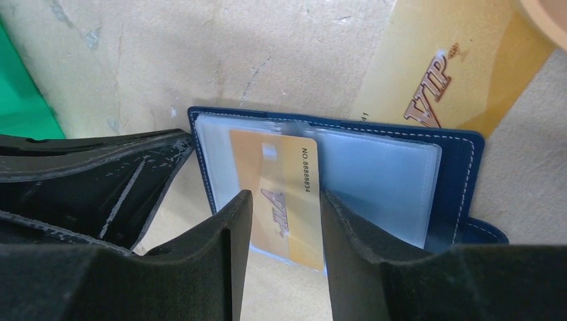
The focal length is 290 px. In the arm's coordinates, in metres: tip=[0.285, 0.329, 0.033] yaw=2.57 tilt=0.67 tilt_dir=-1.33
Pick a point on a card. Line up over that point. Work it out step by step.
Card: at (276, 163)
Spot straight below the gripper: (297, 184)
Gap right in the image ≈ -0.013 m
Gap up in the image ≈ 0.009 m
Image right, in the arm's axes = (cos(yaw), sin(yaw)) = (cos(2.57), sin(2.57)) = (-0.841, 0.541)
Image up, in the arm's axes = (-sin(yaw), cos(yaw)) = (-0.541, -0.841)
Move = gap right × image right + gap up × image up = -0.013 × (-0.841, 0.541) + 0.009 × (-0.541, -0.841) = (0.006, -0.015) m
New position = tip + move = (0.285, 0.329) + (0.006, -0.015) = (0.291, 0.314) m
Length of the move = √(0.006² + (-0.015)²) = 0.016 m
Lined up to begin with (within 0.02 m)? 0.016 < 0.02, so yes
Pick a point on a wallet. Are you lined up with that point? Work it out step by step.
Wallet: at (398, 170)
Spot straight below the gripper: (297, 184)
Gap right in the image ≈ 0.050 m
Gap up in the image ≈ 0.020 m
Image right, in the arm's axes = (cos(yaw), sin(yaw)) = (cos(2.57), sin(2.57)) = (-0.841, 0.541)
Image up, in the arm's axes = (-sin(yaw), cos(yaw)) = (-0.541, -0.841)
Move = gap right × image right + gap up × image up = 0.050 × (-0.841, 0.541) + 0.020 × (-0.541, -0.841) = (-0.053, 0.010) m
New position = tip + move = (0.285, 0.329) + (-0.053, 0.010) = (0.232, 0.339) m
Length of the move = √((-0.053)² + 0.010²) = 0.054 m
Lined up (within 0.02 m)? 0.054 ≥ 0.02, so no
